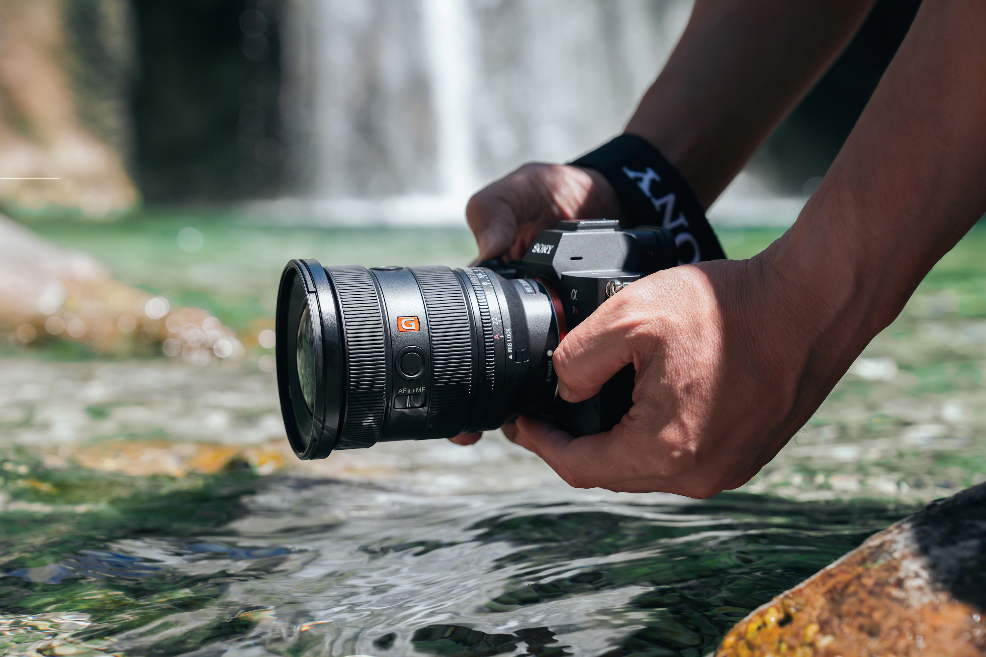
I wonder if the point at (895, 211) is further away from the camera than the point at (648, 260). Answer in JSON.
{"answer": false}
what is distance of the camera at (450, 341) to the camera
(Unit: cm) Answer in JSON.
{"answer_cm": 61.4}
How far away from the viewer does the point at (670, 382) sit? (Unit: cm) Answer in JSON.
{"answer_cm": 57.4}
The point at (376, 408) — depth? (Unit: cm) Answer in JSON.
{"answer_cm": 60.2}
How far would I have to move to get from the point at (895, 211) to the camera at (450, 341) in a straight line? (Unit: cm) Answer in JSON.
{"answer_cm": 19.9}
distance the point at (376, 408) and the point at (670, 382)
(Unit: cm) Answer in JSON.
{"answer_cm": 12.9}
